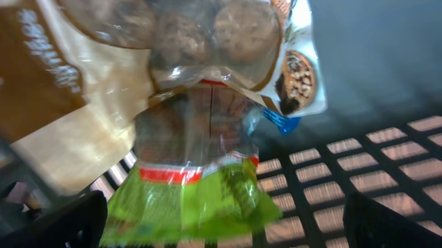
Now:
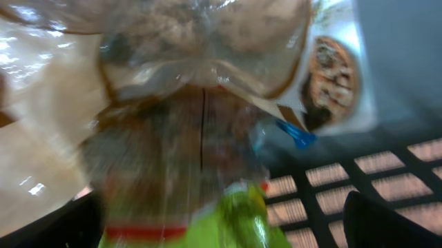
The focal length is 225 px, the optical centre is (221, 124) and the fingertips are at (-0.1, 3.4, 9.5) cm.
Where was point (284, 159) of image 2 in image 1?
[272, 146]
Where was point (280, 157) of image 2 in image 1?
[269, 145]
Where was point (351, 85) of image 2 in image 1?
[311, 82]
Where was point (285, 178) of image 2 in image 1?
[273, 160]
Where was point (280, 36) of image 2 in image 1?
[262, 49]
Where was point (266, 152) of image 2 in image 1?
[258, 140]
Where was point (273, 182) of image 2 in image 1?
[263, 163]
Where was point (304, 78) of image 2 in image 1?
[278, 77]
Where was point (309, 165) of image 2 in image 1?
[291, 150]
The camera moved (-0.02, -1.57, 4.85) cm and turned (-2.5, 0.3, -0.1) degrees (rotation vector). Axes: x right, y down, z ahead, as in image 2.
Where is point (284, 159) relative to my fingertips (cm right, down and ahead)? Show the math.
In image 1: (272, 146)
Lens distortion: small
With the camera's turn undone = (272, 146) rotated by (2.5, -0.3, 0.1) degrees = (271, 136)
Shift in y = 136 − 159 = -23 px
Pixels from centre = 136 − 124 = 12 px
Depth = (focal length × move down − pixels from centre × move ahead) / shift = (225 × (-1.57) − 12 × 4.85) / (-23) = (-353.25 − 58.2) / (-23) = -411.45 / (-23) = 17.9 cm
Right of the camera = (x − centre x) × depth / focal length = (284 − 221) × 17.9 / 225 = 5.0 cm
Down from the camera = (y − centre y) × depth / focal length = (159 − 124) × 17.9 / 225 = 2.8 cm
Offset = (right, down, depth) − fingertips = (5.0, 2.8, 17.9) − (-0.1, 3.4, 9.5) = (5.1, -0.6, 8.4) cm
Would closing now pinch that exact spot? no
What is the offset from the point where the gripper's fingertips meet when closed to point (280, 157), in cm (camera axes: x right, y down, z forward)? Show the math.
In image 1: (269, 145)
Lens distortion: small
With the camera's turn undone = (269, 145) rotated by (2.5, -0.3, 0.1) degrees = (268, 135)
Shift in y = 135 − 157 = -22 px
Pixels from centre = 135 − 124 = 11 px
Depth = (focal length × move down − pixels from centre × move ahead) / shift = (225 × (-1.57) − 11 × 4.85) / (-22) = (-353.25 − 53.35) / (-22) = -406.6 / (-22) = 18.5 cm
Right of the camera = (x − centre x) × depth / focal length = (280 − 221) × 18.5 / 225 = 4.9 cm
Down from the camera = (y − centre y) × depth / focal length = (157 − 124) × 18.5 / 225 = 2.7 cm
Offset = (right, down, depth) − fingertips = (4.9, 2.7, 18.5) − (-0.1, 3.4, 9.5) = (5.0, -0.7, 9.0) cm
Would closing now pinch that exact spot? no
